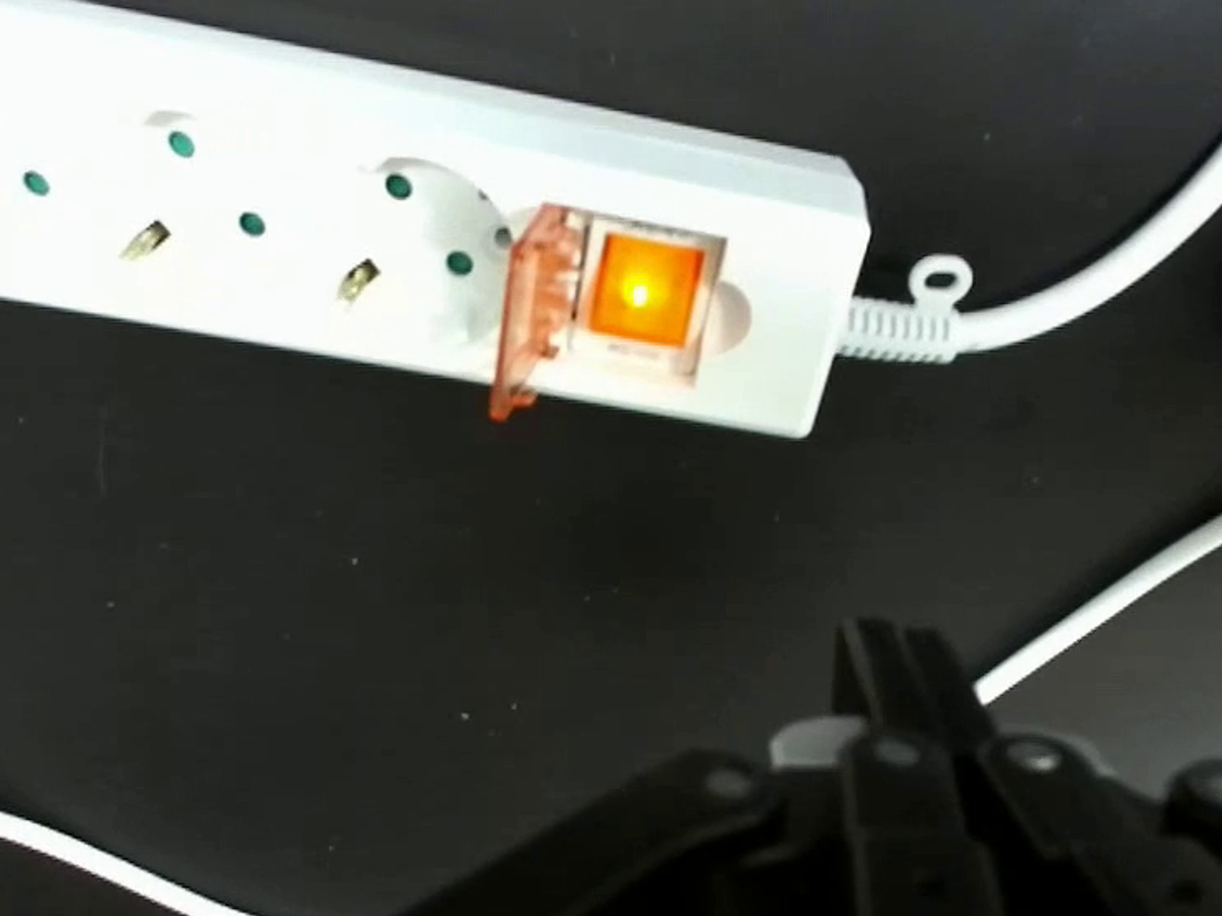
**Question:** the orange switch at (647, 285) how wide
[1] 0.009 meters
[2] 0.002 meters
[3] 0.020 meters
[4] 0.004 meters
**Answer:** 3

